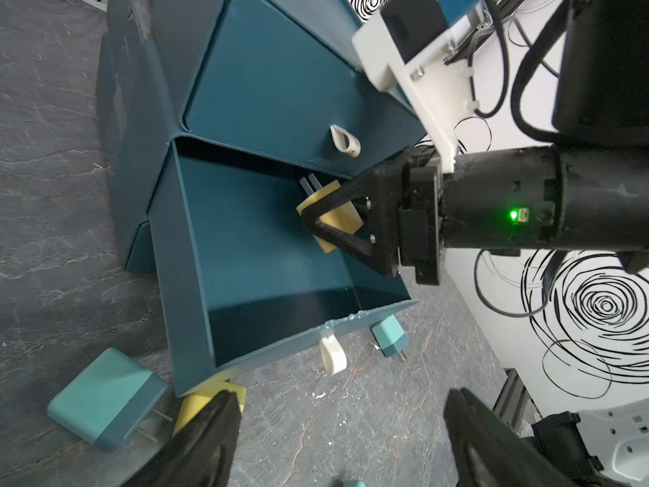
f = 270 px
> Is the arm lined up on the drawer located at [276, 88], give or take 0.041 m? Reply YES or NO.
NO.
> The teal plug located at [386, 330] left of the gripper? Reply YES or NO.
NO.
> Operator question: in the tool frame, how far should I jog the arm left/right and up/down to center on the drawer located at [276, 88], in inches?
Left 1.4 in, then up 3.7 in.
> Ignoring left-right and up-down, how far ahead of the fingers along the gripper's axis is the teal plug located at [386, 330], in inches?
9.2 in.
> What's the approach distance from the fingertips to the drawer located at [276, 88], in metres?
0.102 m.
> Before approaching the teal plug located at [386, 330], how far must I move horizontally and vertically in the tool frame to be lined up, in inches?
Right 2.5 in, then down 7.4 in.
